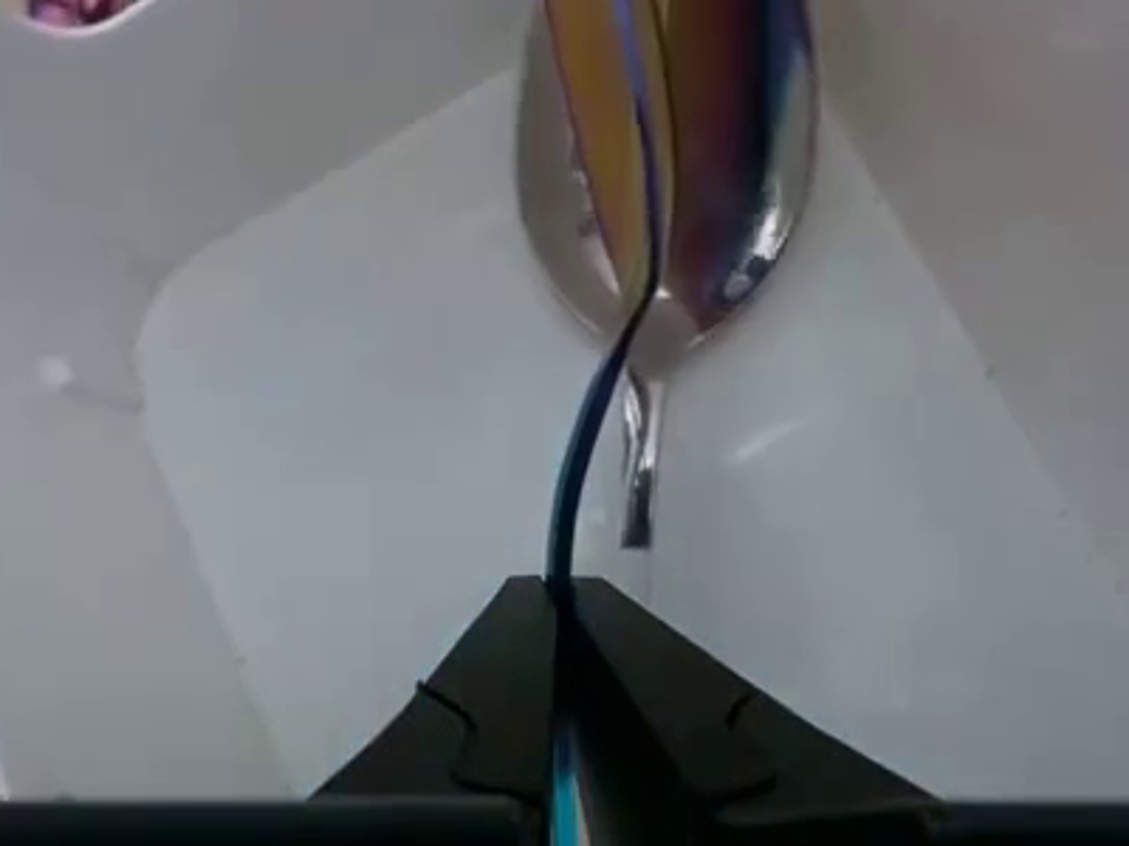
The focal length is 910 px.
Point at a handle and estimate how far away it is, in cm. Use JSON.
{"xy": [644, 393], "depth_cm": 13.2}
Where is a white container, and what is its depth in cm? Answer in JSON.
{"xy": [167, 325], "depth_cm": 15.7}
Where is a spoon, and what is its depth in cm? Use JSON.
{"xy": [763, 136], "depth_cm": 11.1}
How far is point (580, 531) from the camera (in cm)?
13.5
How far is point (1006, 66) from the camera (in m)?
0.120
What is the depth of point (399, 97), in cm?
14.2
